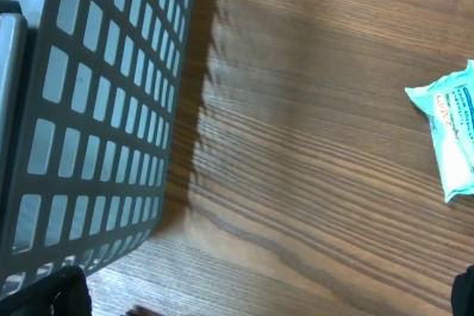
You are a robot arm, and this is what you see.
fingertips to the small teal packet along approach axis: 10.8 in.
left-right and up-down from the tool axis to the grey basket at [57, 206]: 4.6 in to the left, 1.8 in down.
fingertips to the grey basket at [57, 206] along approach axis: 3.9 in.
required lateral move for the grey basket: Left.
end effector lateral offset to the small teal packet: 6.6 in to the right.
